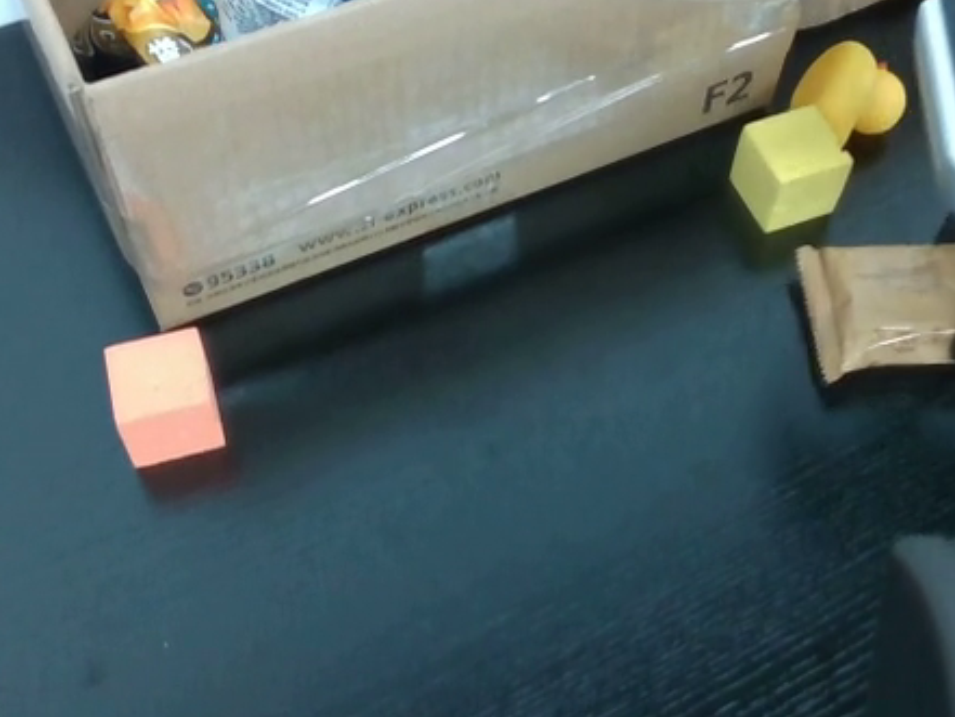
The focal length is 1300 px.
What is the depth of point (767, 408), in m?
0.544
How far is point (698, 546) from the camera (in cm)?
50.8
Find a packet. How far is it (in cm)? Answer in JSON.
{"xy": [884, 306], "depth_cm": 56.4}
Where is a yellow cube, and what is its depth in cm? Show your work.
Location: (789, 176)
Edges: (758, 121), (821, 215)
Apparent span = sqrt((821 - 758)**2 + (215 - 121)**2) = 113 px
Actual span ~ 5.2 cm
Depth = focal length * actual span / apparent span = 1300 * 5.2 / 113 = 59.8 cm
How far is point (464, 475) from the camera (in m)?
0.525
